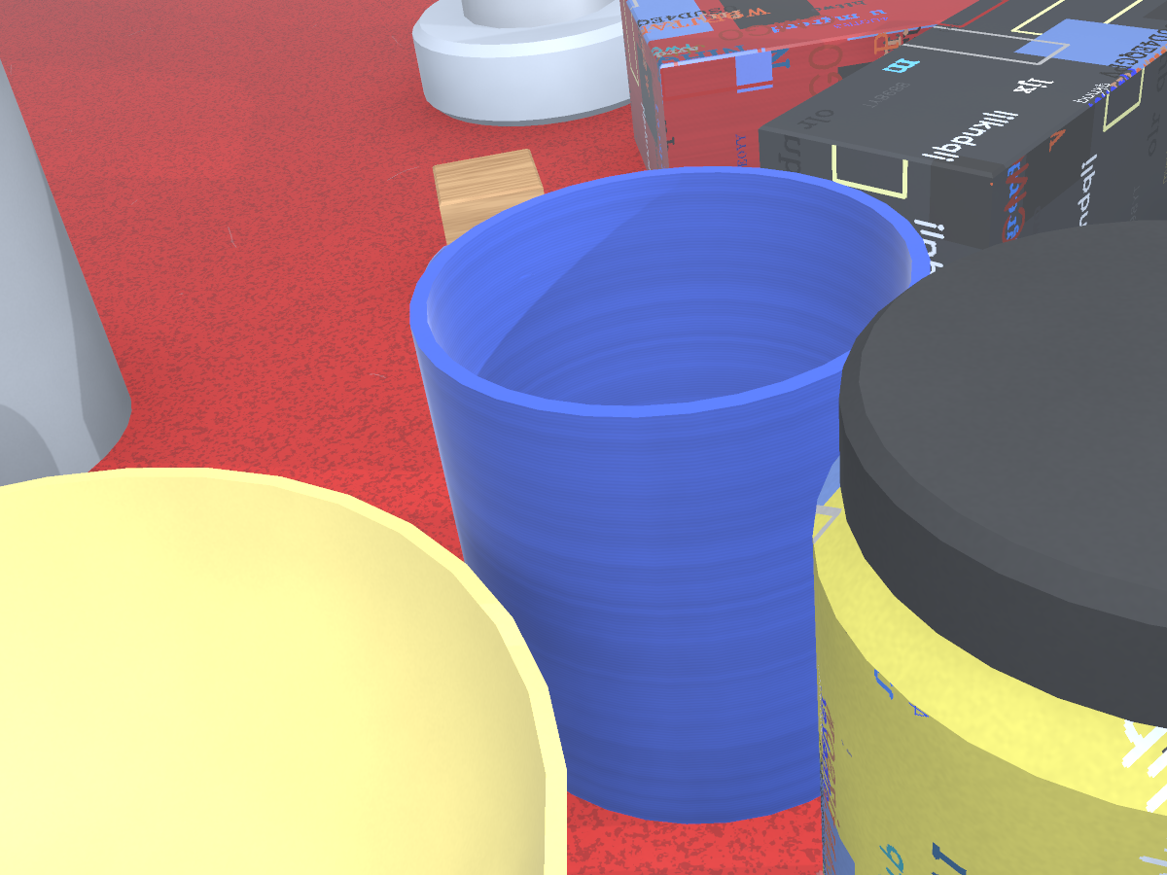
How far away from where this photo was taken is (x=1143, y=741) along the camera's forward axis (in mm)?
109

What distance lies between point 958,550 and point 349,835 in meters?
0.154

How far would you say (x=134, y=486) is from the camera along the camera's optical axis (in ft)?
0.843

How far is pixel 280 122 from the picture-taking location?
586 mm

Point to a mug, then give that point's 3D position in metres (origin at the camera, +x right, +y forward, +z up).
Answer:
(659, 500), at (0.012, 0.197, -0.010)

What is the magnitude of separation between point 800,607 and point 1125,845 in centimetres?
10.3

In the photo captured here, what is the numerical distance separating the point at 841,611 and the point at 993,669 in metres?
0.018

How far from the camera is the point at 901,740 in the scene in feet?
0.412

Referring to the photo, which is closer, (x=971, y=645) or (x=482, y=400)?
(x=971, y=645)

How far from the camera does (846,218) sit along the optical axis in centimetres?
24.4

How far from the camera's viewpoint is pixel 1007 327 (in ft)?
0.445

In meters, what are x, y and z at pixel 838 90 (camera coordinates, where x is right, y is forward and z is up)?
(0.065, 0.327, 0.088)

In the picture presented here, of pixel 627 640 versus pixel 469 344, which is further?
pixel 469 344

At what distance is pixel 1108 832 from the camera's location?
111 mm

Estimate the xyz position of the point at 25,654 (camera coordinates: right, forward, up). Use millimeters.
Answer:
(-112, 261, -44)

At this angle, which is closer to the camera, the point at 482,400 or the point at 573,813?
the point at 482,400

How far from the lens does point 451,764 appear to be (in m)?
0.218

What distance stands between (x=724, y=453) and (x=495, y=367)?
3.18 inches
